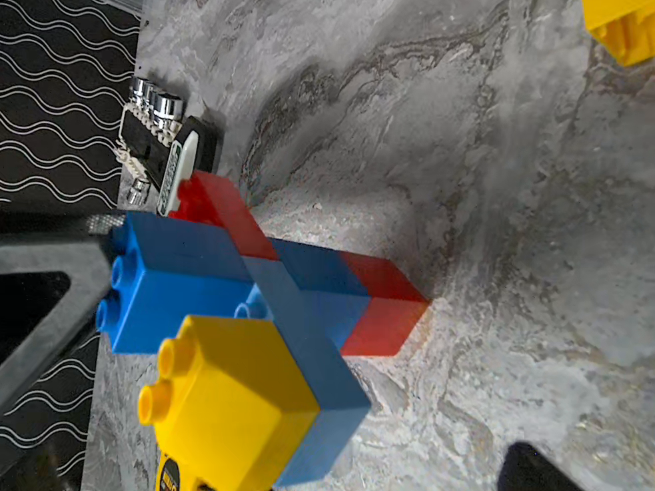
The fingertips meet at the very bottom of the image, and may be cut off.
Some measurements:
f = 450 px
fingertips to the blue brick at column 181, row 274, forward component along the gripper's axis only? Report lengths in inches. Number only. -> 2.2
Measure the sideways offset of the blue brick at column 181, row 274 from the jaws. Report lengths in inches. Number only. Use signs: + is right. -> -1.3
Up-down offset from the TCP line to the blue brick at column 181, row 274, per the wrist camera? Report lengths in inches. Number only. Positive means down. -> -0.4
